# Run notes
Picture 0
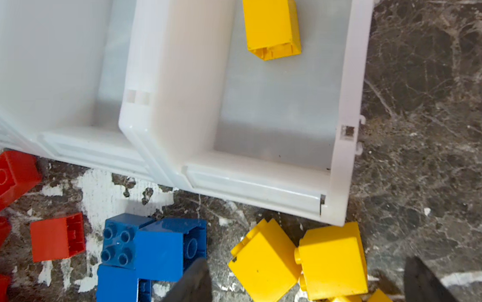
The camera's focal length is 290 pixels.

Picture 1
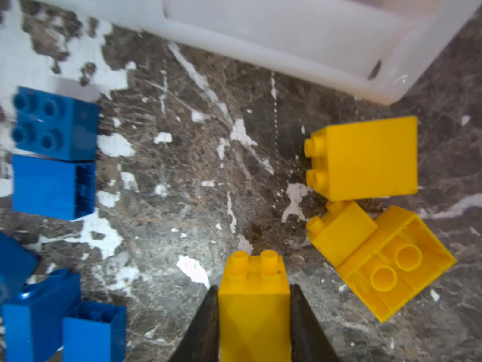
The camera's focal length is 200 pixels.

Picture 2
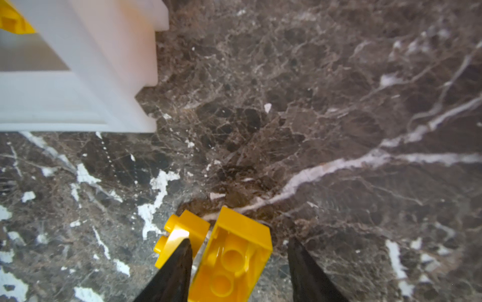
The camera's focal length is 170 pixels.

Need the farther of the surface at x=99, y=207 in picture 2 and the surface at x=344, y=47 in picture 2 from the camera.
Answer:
the surface at x=99, y=207 in picture 2
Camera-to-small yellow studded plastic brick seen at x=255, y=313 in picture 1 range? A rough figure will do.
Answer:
0.08 m
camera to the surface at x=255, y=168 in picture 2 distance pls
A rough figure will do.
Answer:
0.10 m
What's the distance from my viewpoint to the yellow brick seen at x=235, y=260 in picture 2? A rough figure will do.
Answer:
0.09 m
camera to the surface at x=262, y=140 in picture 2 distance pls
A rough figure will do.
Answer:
0.10 m
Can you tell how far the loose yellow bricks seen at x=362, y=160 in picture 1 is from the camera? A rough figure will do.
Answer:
0.09 m
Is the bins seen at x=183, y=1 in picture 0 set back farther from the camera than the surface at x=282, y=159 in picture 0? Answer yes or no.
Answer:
no
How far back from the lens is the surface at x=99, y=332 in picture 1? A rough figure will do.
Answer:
0.13 m
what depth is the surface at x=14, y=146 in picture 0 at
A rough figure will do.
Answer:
0.28 m
